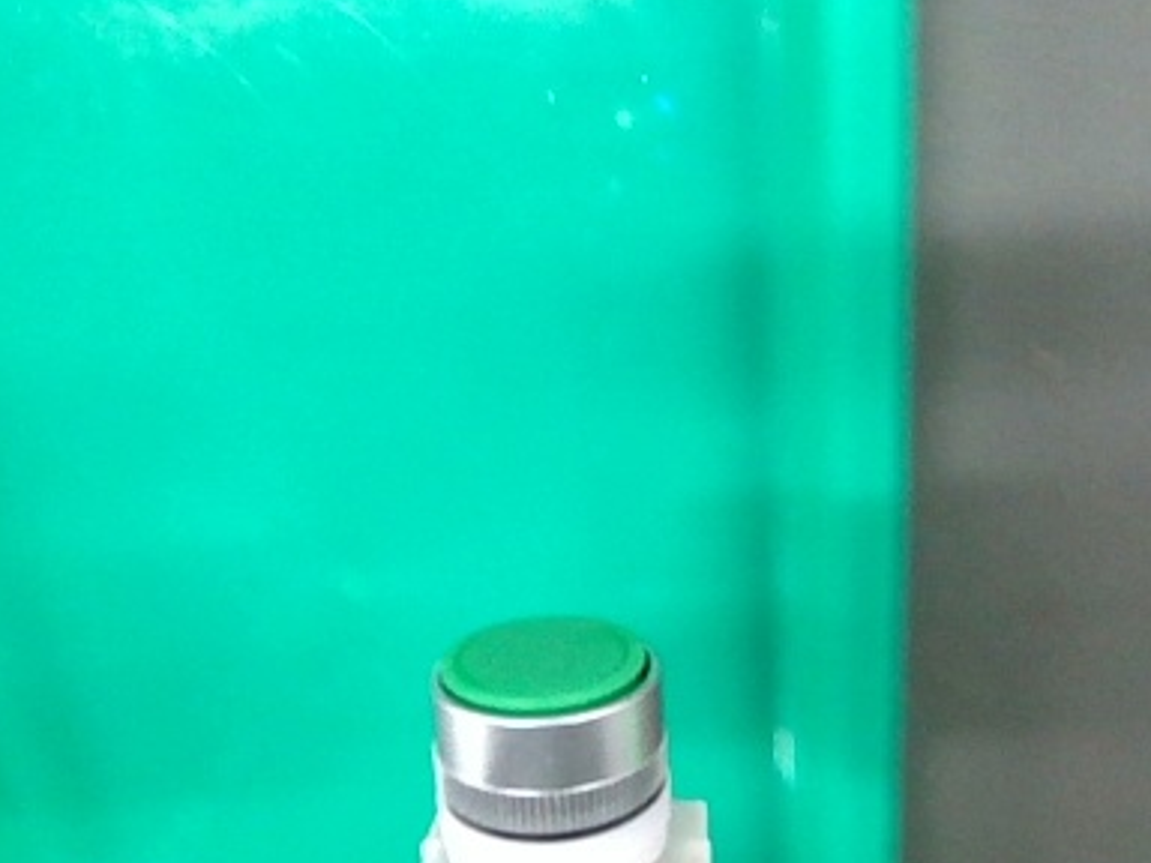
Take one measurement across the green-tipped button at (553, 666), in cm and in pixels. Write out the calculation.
True size ≈ 2.5 cm
Opposite edges: (442, 666), (648, 666)
Size in pixels = 648 - 442 = 206 px
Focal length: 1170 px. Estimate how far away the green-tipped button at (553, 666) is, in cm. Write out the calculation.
Distance = focal length × true size / size in pixels = 1170 × 2.5 / 206 = 14.2 cm
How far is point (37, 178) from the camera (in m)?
0.250
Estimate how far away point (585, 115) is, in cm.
23.9
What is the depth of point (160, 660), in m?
0.297
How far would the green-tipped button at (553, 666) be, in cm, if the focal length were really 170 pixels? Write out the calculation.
Distance = focal length × true size / size in pixels = 170 × 2.5 / 206 = 2.1 cm
